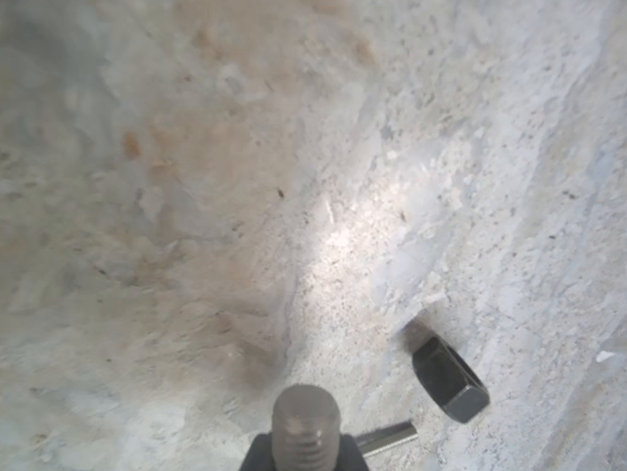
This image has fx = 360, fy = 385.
the thin screw at pixel (388, 439) further than 0.09 metres from cam

Yes

What distance is the thick threaded silver screw at pixel (305, 432) from the camera at?

The camera is 0.082 metres from the thick threaded silver screw at pixel (305, 432).

Depth estimate for the surface at (231, 69), please.

Around 0.074 metres.

what depth is the black nut at pixel (449, 378) at

0.106 metres, roughly.

Checking: how far is the surface at (372, 0) from my camera right now?

Estimated at 0.075 metres.

